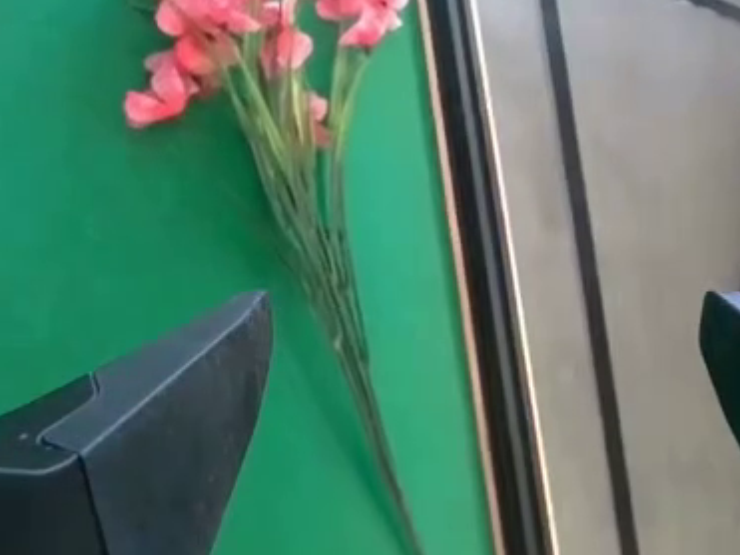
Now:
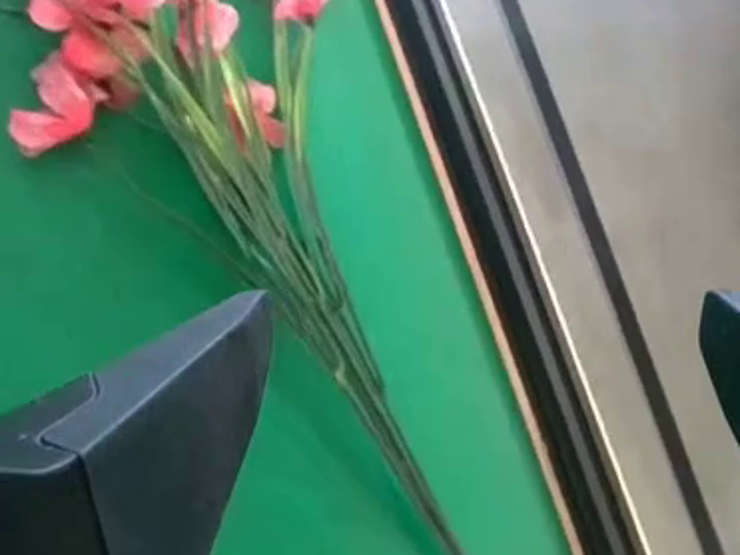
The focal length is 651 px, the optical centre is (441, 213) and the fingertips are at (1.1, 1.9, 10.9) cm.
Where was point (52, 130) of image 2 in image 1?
[154, 111]
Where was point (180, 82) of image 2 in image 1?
[257, 90]
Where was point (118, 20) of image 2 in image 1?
[220, 34]
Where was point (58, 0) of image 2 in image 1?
[179, 13]
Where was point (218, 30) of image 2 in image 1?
[295, 55]
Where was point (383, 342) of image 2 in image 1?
[374, 325]
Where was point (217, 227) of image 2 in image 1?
[266, 212]
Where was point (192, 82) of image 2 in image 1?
[266, 92]
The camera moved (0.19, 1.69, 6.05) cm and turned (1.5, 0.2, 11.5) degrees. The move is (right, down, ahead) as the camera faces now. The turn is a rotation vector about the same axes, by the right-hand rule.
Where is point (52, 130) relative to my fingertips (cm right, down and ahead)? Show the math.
In image 1: (154, 111)
Lens distortion: small
Without the rotation = (154, 111) rotated by (-1.5, -0.2, -11.5) degrees = (139, 187)
Disparity in x = 139 - 52 = 87 px
Pixels from centre = 139 - 441 = -302 px
Depth = (focal length * move right - pixels from centre * move ahead) / disparity = (651 * 0.19 - (-302) * 6.05) / 87 = (123.69 - (-1827.1)) / 87 = 1950.79 / 87 = 22.4 cm
Right of the camera = (x - centre x) * depth / focal length = (52 - 441) * 22.4 / 651 = -13.4 cm
Down from the camera = (y - centre y) * depth / focal length = (130 - 213) * 22.4 / 651 = -2.9 cm
Offset = (right, down, depth) - fingertips = (-13.4, -2.9, 22.4) - (1.1, 1.9, 10.9) = (-14.5, -4.8, 11.5) cm
Would closing now pinch that exact spot? no
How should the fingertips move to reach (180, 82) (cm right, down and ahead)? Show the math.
In image 1: (257, 90)
Lens distortion: small
Without the rotation = (257, 90) rotated by (-1.5, -0.2, -11.5) degrees = (236, 147)
Disparity in y = 147 - 82 = 65 px
Pixels from centre = 147 - 213 = -66 px
Depth = (focal length * move down - pixels from centre * move ahead) / disparity = (651 * 1.69 - (-66) * 6.05) / 65 = (1100.19 - (-399.3)) / 65 = 1499.49 / 65 = 23.1 cm
Right of the camera = (x - centre x) * depth / focal length = (180 - 441) * 23.1 / 651 = -9.3 cm
Down from the camera = (y - centre y) * depth / focal length = (82 - 213) * 23.1 / 651 = -4.6 cm
Offset = (right, down, depth) - fingertips = (-9.3, -4.6, 23.1) - (1.1, 1.9, 10.9) = (-10.4, -6.5, 12.2) cm
Would closing now pinch that exact spot? no
